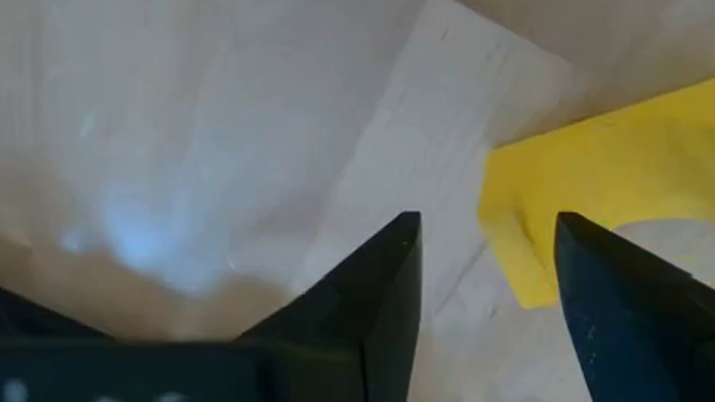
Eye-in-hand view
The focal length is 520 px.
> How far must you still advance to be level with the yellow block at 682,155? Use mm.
11 mm
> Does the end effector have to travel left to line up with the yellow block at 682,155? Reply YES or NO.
NO
